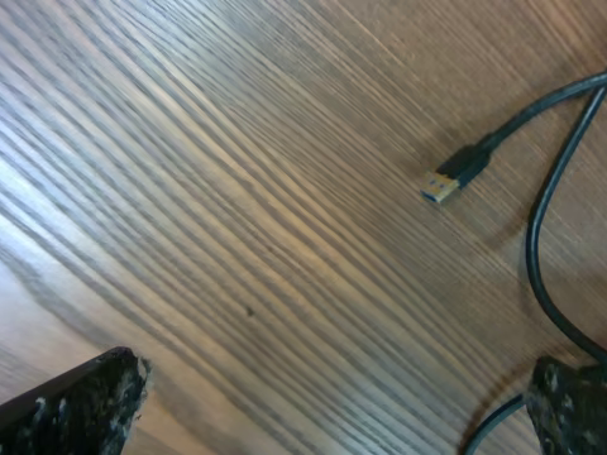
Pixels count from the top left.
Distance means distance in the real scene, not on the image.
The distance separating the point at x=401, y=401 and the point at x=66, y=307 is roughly 6.7 inches.
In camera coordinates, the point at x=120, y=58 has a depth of 6.7 inches.
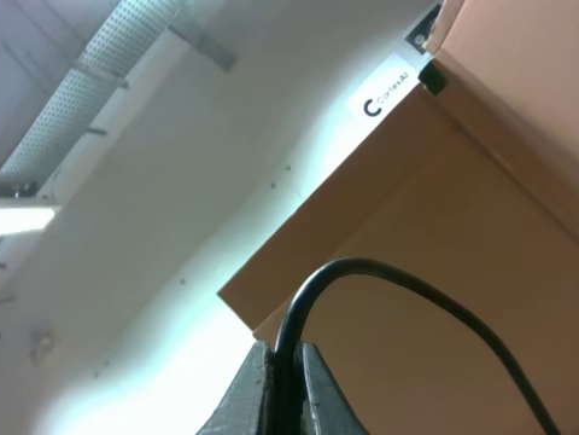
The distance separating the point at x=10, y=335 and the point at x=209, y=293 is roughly 65.5 inches.
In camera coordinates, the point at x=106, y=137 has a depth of 101.0 inches.
